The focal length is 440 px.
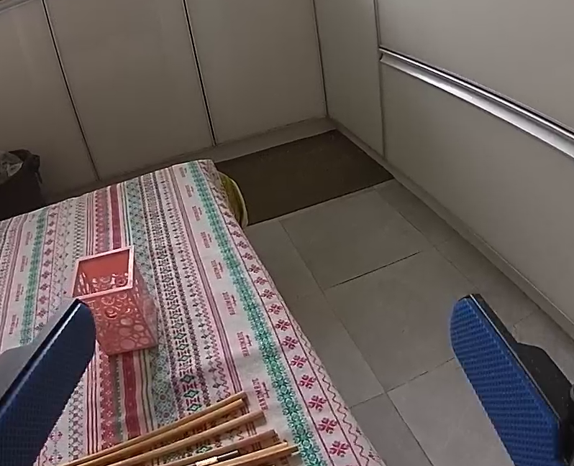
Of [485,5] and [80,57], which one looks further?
[80,57]

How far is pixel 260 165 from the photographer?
1.425 m

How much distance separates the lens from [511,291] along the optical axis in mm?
853

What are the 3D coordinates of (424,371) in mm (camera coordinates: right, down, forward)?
(247, 256, 752)

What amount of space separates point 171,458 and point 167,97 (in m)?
1.108

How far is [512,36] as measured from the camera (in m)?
0.578

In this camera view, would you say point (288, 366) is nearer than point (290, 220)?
Yes

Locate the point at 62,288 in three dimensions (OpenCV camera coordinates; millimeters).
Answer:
(-321, 87, 581)

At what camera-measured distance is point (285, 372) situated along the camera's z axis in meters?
0.439

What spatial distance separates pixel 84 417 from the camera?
1.348ft

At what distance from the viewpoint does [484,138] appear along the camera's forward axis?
75.1cm

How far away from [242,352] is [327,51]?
1.090 metres

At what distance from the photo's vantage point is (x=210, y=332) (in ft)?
1.627

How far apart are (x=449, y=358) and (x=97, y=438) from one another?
0.615 m

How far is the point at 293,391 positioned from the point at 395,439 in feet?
1.140

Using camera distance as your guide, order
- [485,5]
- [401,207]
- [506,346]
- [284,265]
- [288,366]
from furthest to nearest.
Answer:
[401,207]
[284,265]
[485,5]
[288,366]
[506,346]

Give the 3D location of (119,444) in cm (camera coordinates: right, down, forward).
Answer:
(-16.1, 21.4, 38.0)

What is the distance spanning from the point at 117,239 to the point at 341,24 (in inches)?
34.04

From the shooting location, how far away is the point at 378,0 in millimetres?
904

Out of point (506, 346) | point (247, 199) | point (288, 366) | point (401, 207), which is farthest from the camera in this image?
point (247, 199)

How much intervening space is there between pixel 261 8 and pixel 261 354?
3.547 ft

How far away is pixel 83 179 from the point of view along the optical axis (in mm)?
1302

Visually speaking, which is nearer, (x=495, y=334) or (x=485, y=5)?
(x=495, y=334)
